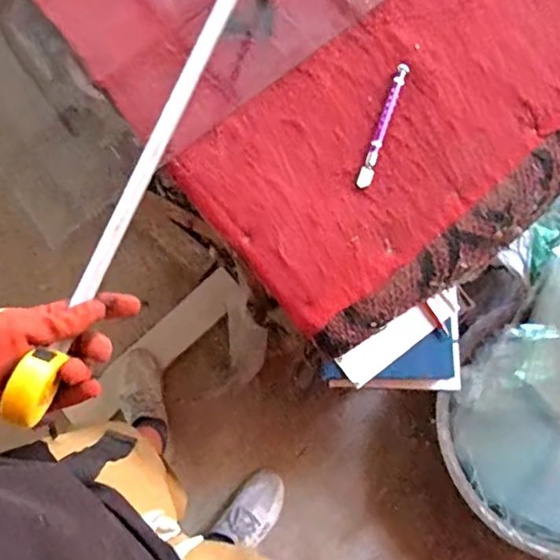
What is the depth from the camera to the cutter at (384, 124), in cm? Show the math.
Edge pixels: (404, 63), (360, 189)
Physical size parallel to the image plane ≈ 15.9 cm
Size in the image = √((404 - 360)² + (189 - 63)²) = 133 px
Focal length ≈ 580 px
Depth = focal length × physical size / size in the image = 580 × 15.9 / 133 = 69.3 cm
